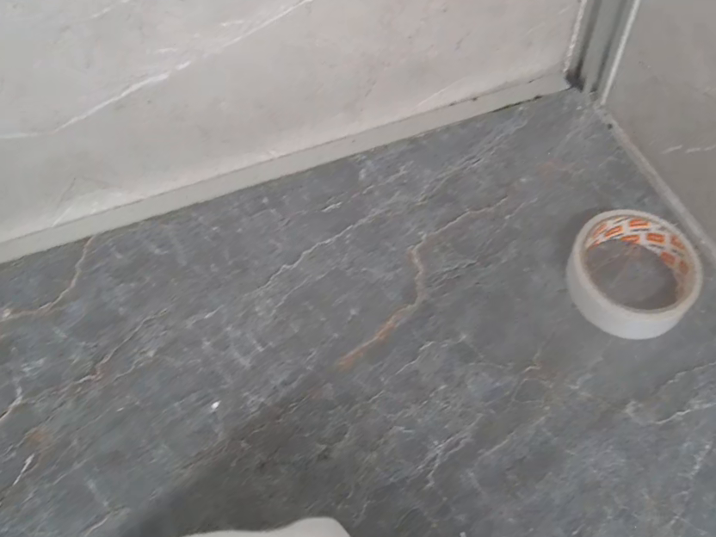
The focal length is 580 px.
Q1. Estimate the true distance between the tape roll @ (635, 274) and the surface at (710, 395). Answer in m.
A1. 0.100 metres

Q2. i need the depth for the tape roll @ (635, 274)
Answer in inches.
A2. 16.3 inches

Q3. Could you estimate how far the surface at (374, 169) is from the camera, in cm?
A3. 48.7 centimetres

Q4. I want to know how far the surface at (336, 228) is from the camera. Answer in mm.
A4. 455 millimetres

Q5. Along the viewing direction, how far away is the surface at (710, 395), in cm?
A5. 35.5 centimetres

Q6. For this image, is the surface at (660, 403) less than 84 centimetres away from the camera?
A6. Yes

